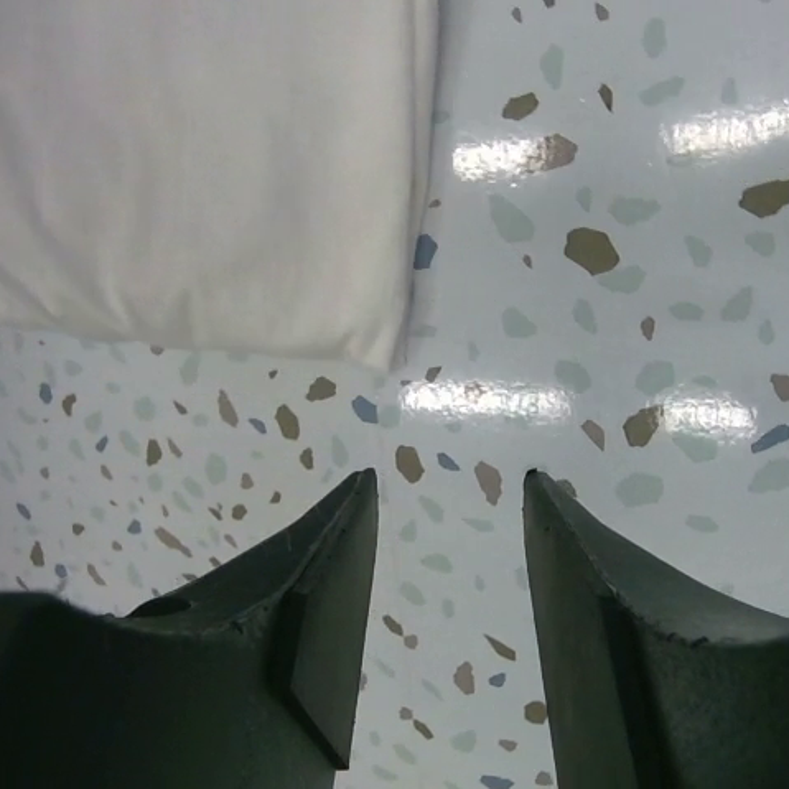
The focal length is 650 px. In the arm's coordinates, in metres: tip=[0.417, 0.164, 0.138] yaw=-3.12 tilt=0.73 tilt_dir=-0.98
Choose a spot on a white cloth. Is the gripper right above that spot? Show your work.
White cloth: pixel (172, 172)
Where the gripper would land: (586, 371)
Offset right in the image ≈ -0.207 m
Offset up in the image ≈ 0.080 m
Image right, in the arm's axes = (cos(yaw), sin(yaw)) = (cos(-3.12), sin(-3.12)) = (-1.000, -0.022)
Image up, in the arm's axes = (-sin(yaw), cos(yaw)) = (0.022, -1.000)
Move = offset right · image right + offset up · image up = -0.207 · (-1.000, -0.022) + 0.080 · (0.022, -1.000) = (0.209, -0.075) m
Goal = tip + move = (0.417, 0.164) + (0.209, -0.075) = (0.626, 0.089) m
Length of the move = √(0.209² + (-0.075)²) = 0.222 m
Lined up (within 0.02 m)? 0.222 ≥ 0.02, so no
